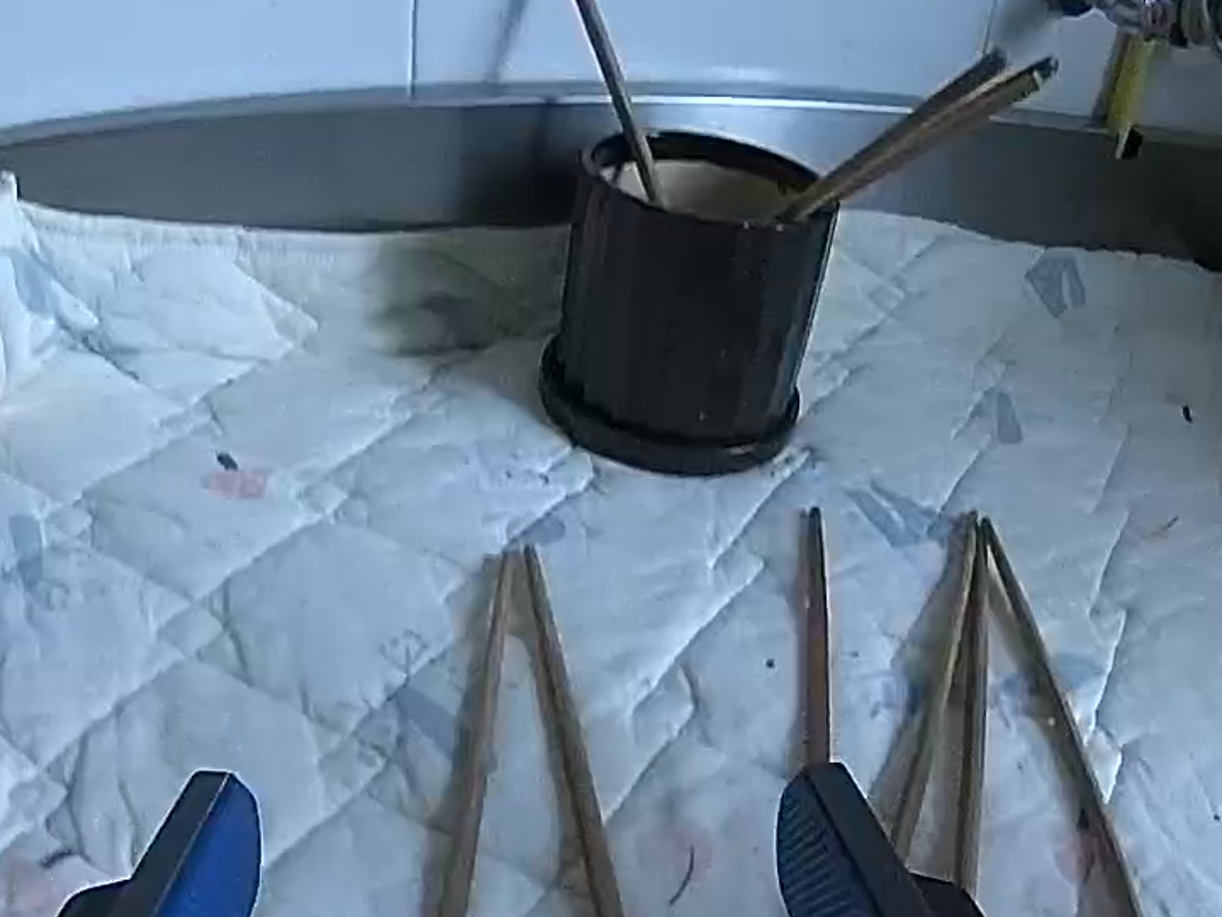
Q: how wide the black holder seen at <669, 369> is?
[A] 0.098m [B] 0.818m [C] 0.403m [D] 0.198m
A: A
Q: How far apart are the black holder seen at <669, 369> and the white quilted cloth seen at <226, 484> in real space, point to point?
[A] 0.371m [B] 0.175m [C] 0.039m [D] 0.083m
A: B
Q: Depth to the white quilted cloth, please.
[A] 0.388m [B] 0.192m
A: A
